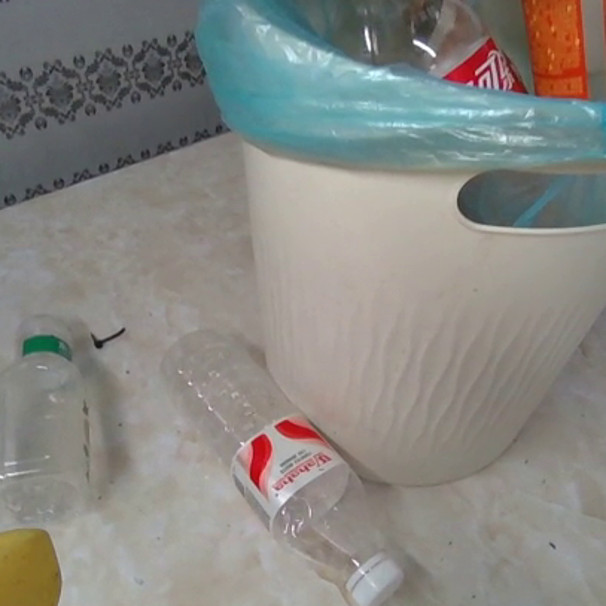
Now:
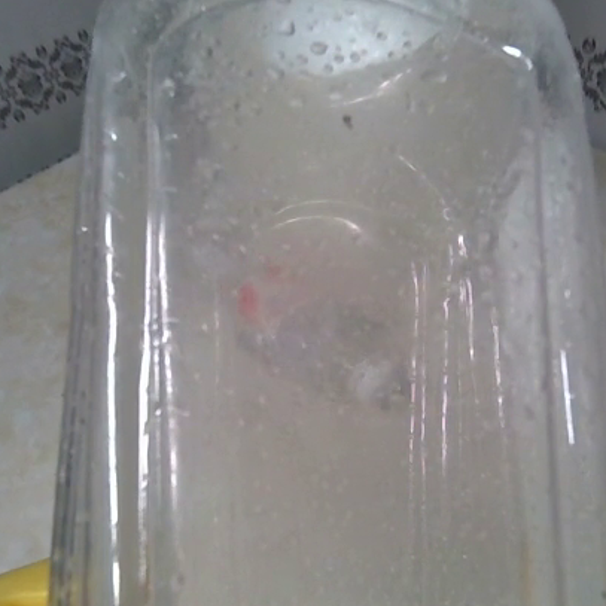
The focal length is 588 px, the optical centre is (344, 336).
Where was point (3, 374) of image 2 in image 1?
out of view
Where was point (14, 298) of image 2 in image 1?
out of view
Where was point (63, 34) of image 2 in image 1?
[106, 46]
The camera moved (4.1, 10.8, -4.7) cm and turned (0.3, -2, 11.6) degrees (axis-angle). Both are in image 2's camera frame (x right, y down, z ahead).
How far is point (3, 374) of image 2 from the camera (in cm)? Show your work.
Match in image 1: out of view, so can't triangulate
Depth ~ 46.9 cm
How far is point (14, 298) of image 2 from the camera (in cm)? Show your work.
Match in image 1: out of view, so can't triangulate
Depth ~ 53.6 cm
